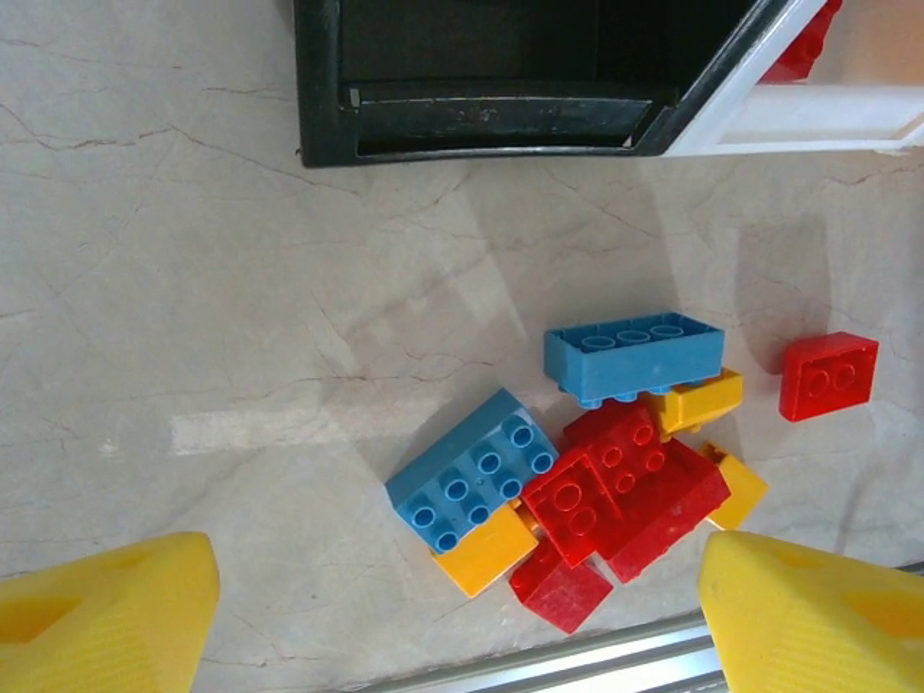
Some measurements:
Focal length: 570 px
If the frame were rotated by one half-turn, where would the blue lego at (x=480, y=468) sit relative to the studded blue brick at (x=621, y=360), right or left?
right
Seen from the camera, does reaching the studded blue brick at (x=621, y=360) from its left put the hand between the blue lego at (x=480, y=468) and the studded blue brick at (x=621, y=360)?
yes
